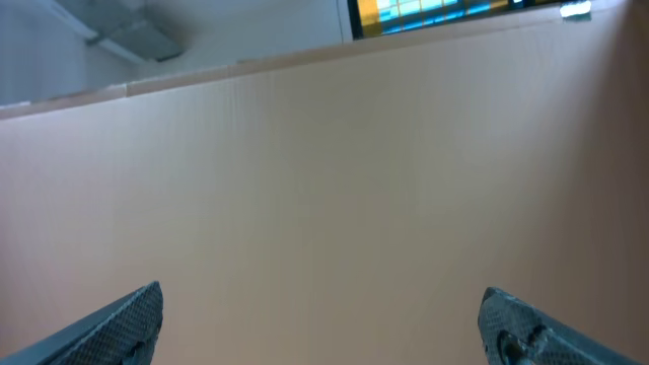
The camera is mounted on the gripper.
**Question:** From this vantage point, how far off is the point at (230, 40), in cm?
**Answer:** Approximately 182.5 centimeters.

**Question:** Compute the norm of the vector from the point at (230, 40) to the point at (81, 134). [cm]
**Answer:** Approximately 127.0 centimeters.

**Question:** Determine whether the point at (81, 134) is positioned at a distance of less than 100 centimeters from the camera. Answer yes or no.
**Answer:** yes

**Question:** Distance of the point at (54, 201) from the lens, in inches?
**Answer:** The point at (54, 201) sits about 30.0 inches away.

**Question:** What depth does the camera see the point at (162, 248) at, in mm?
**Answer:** 715 millimeters.

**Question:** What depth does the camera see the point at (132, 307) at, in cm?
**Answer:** It's about 8.0 centimeters away.

